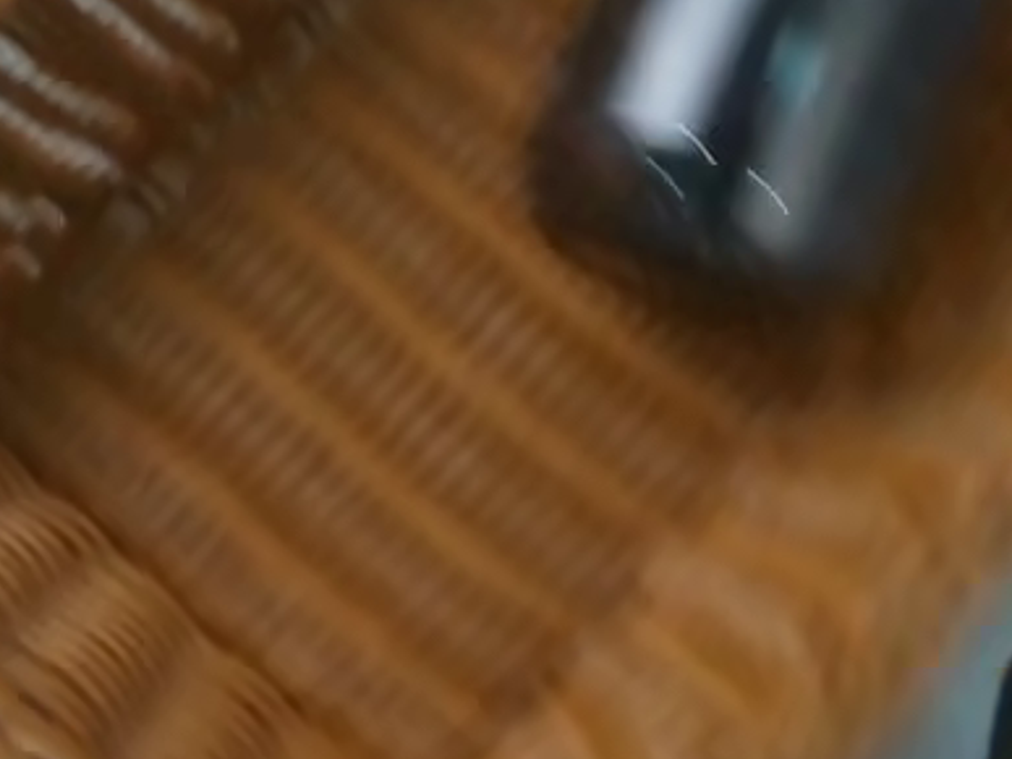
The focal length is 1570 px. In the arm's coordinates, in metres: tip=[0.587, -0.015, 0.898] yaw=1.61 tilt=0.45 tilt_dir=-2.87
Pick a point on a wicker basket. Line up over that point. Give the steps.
Wicker basket: at (139, 370)
Where the gripper would land: (430, 503)
Offset right in the picture ~ -0.056 m
Offset up in the picture ~ 0.025 m
Picture right, in the arm's axes = (cos(yaw), sin(yaw)) = (cos(1.61), sin(1.61)) = (-0.039, 0.999)
Picture up, in the arm's axes = (-sin(yaw), cos(yaw)) = (-0.999, -0.039)
Move = offset right * picture right + offset up * picture up = -0.056 * (-0.039, 0.999) + 0.025 * (-0.999, -0.039) = (-0.023, -0.057) m
Target = tip + move = (0.587, -0.015) + (-0.023, -0.057) = (0.564, -0.072) m
Distance to move = sqrt((-0.023)**2 + (-0.057)**2) = 0.061 m
Already lined up (within 0.02 m)? 0.061 >= 0.02, so no
